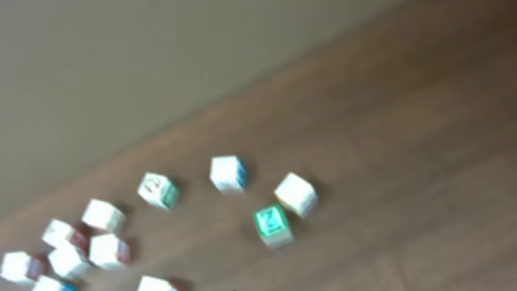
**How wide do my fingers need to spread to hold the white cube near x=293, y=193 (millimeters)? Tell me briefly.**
A grasp on the white cube near x=293, y=193 requires a jaw opening of about 43 mm.

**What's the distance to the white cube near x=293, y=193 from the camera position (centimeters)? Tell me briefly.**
The depth of the white cube near x=293, y=193 is 46 cm.

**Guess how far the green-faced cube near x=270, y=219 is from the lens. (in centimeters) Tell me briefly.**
Looking through the camera, the green-faced cube near x=270, y=219 is about 45 cm away.

